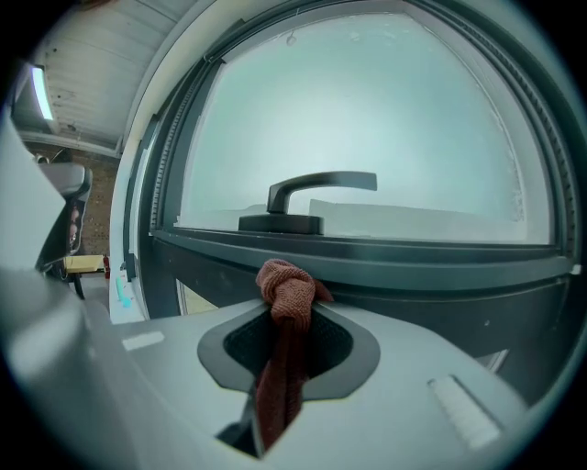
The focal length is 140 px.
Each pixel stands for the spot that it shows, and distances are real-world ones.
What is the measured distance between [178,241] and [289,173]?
0.706 ft

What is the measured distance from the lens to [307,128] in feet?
0.619

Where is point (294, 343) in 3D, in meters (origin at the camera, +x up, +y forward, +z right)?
(-0.074, 0.077, 0.001)

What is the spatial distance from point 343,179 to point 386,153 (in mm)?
89

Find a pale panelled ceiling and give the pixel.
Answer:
(100, 78)

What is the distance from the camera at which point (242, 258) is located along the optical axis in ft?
0.419

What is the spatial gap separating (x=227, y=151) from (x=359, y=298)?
352 millimetres

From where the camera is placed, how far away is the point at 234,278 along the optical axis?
150mm

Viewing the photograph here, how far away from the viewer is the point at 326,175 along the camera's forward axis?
13.1 cm

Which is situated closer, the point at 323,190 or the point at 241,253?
the point at 241,253

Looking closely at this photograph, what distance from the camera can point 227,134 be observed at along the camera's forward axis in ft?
0.907

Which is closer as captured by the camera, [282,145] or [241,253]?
[241,253]

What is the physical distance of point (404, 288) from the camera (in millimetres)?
74

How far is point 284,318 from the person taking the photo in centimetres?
7.6

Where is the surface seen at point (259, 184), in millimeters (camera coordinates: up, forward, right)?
(78, 224, -58)

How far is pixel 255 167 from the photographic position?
22.9cm

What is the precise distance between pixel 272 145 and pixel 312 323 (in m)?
0.253

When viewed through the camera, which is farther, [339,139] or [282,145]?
[282,145]
